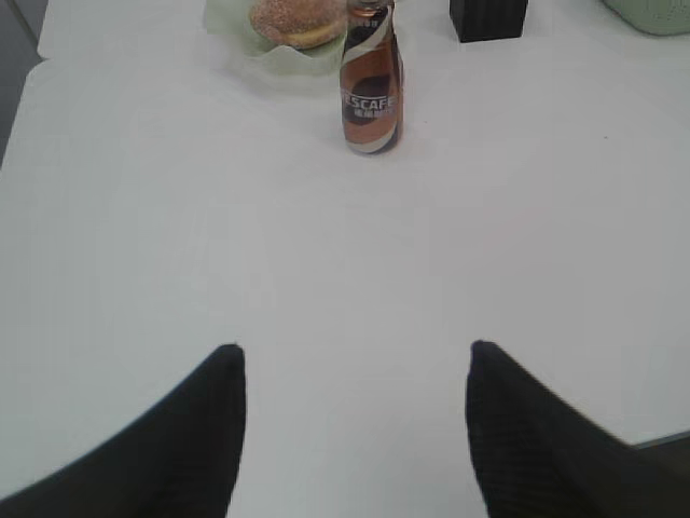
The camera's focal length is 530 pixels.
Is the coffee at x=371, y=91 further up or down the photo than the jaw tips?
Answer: up
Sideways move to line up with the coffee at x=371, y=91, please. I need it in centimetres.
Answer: right 1.7 centimetres
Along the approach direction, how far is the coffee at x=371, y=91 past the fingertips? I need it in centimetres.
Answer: 36.6 centimetres
